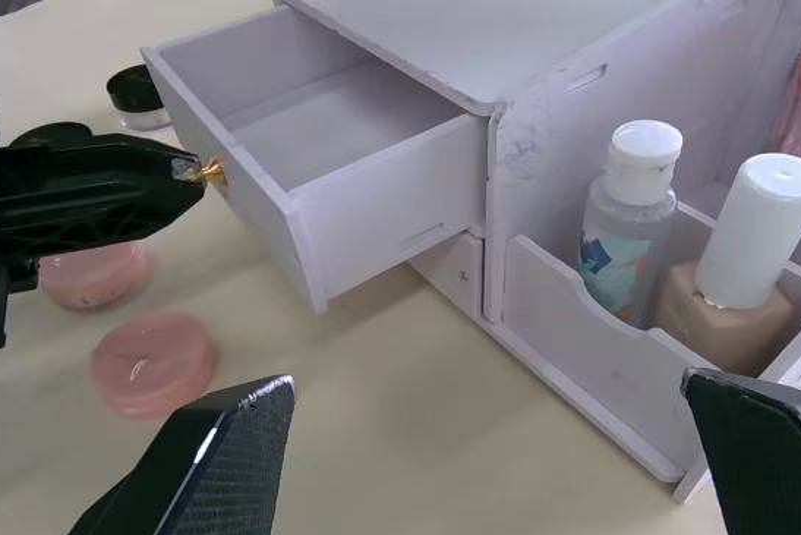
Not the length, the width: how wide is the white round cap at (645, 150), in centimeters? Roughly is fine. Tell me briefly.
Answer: Edge to edge, the white round cap at (645, 150) spans 2 cm.
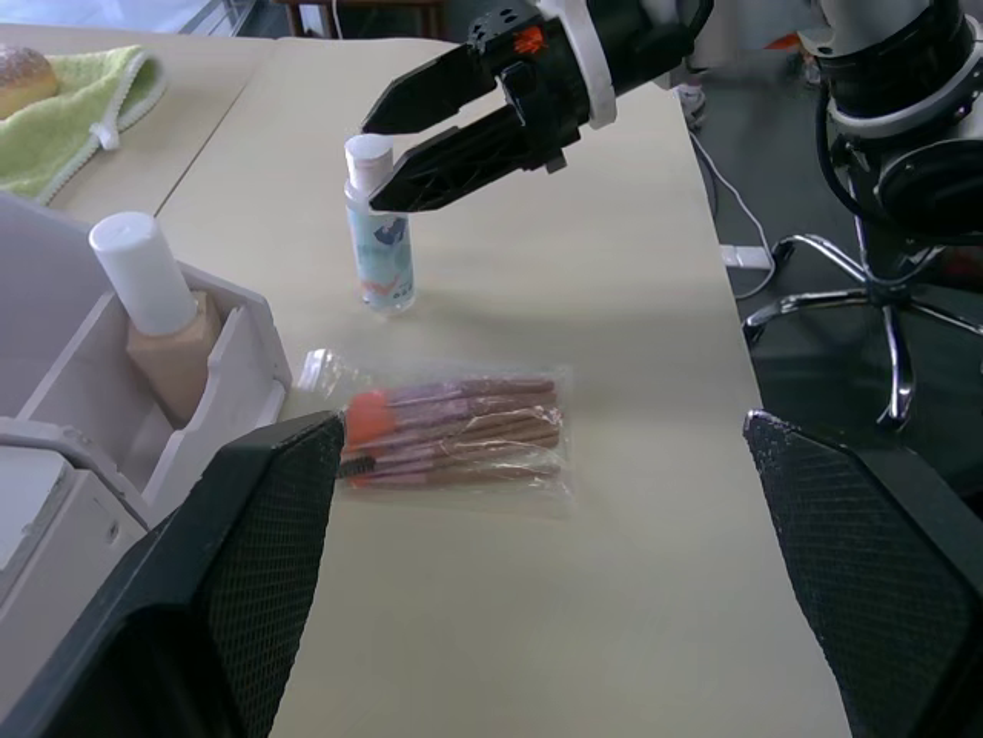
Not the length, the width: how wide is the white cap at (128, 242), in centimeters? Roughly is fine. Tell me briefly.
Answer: Edge to edge, the white cap at (128, 242) spans 2 cm.
